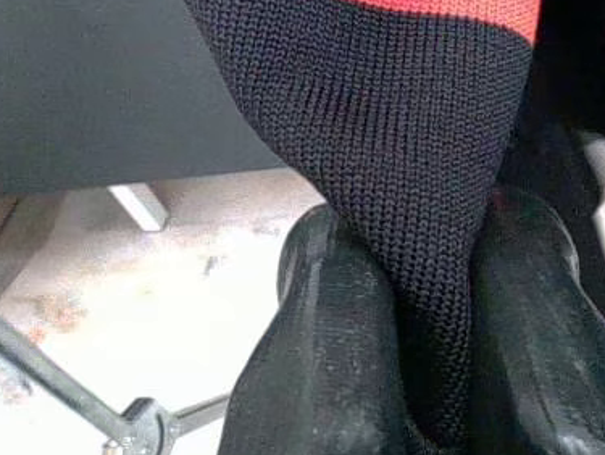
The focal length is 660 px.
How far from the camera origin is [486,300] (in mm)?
67

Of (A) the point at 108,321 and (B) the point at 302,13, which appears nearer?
(B) the point at 302,13

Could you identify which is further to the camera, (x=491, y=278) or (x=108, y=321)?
(x=108, y=321)

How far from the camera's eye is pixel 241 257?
1.03 m

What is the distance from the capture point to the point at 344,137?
7.3 cm

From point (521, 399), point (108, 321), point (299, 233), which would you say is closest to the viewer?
point (521, 399)

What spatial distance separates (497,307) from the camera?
64 mm

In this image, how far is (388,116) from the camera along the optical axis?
7.3cm

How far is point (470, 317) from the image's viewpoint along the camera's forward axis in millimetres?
69

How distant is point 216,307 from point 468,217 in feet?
3.08

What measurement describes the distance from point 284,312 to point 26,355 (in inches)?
16.69

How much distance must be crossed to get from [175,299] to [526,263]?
98.7 centimetres

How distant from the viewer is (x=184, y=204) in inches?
44.79

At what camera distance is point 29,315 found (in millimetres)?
1107

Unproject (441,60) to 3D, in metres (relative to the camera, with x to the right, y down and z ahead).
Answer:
(0.016, -0.020, 0.074)

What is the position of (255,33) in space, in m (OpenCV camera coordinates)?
(-0.005, -0.022, 0.074)

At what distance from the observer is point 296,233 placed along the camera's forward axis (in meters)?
0.08

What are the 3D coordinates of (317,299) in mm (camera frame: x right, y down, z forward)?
(2, 7, 65)

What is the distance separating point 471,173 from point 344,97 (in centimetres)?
1.7

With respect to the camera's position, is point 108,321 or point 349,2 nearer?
point 349,2

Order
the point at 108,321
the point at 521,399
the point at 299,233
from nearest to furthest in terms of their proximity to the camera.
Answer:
the point at 521,399 → the point at 299,233 → the point at 108,321
